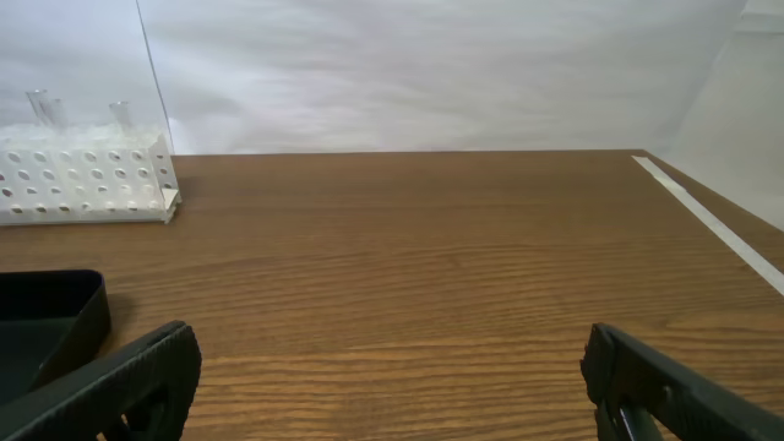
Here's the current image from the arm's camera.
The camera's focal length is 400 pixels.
Q1. how much further forward from the jaw tips to the black tray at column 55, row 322
Measure in cm. Answer in JSON.
A1. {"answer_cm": 16.2}

Q2. How far do I shift left or right to line up with the black tray (cm)? Answer in JSON. Use signs: + is right.
A2. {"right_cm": -26.8}

